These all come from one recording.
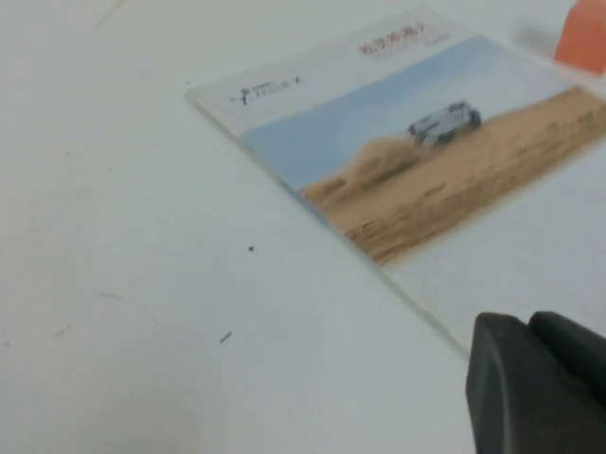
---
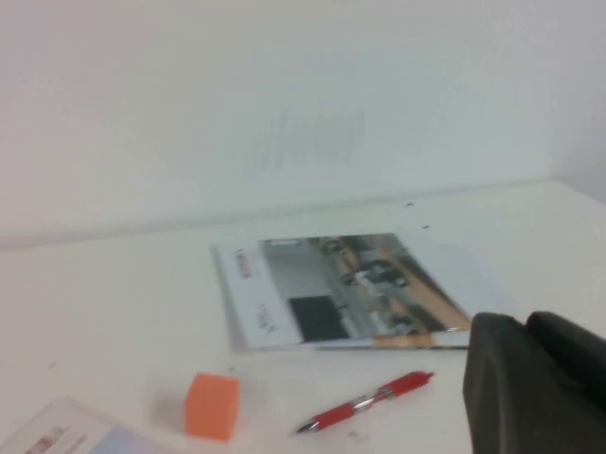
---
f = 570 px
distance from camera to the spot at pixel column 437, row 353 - 22.2 inches
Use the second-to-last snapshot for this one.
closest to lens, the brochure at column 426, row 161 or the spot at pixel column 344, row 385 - the spot at pixel column 344, row 385
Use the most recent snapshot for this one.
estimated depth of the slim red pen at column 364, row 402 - 19.5 inches
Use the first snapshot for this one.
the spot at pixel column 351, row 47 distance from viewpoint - 16.1 inches
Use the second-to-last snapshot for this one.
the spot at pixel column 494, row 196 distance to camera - 12.0 inches
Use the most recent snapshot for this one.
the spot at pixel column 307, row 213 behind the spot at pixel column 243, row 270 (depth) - 5.6 inches
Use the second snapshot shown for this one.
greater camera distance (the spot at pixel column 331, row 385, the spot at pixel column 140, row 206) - the spot at pixel column 140, row 206
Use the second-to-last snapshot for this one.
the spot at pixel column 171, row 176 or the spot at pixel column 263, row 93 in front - the spot at pixel column 171, row 176
